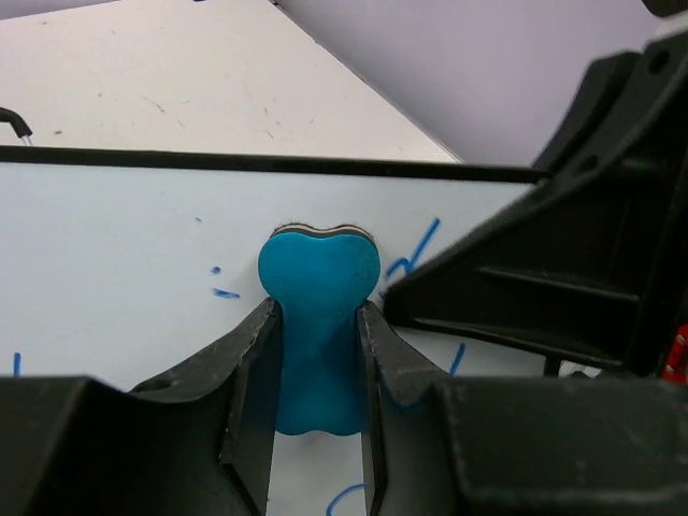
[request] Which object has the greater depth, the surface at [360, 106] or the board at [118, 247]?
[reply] surface at [360, 106]
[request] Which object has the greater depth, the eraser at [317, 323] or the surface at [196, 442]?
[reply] eraser at [317, 323]
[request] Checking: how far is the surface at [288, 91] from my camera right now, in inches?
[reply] 22.4
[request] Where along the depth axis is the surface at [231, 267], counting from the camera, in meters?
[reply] 0.149
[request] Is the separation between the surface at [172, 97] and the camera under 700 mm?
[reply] Yes
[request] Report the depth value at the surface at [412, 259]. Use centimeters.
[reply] 15.0
